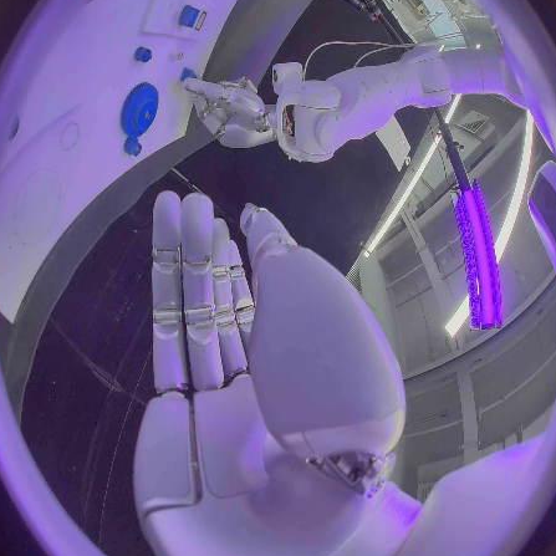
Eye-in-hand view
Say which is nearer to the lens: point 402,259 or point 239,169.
point 239,169

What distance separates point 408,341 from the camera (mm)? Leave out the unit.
2090

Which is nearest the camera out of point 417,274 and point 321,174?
point 321,174

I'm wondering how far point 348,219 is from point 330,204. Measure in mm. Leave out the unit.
168

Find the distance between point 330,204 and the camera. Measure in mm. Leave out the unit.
1017

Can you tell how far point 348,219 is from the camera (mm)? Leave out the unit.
1066

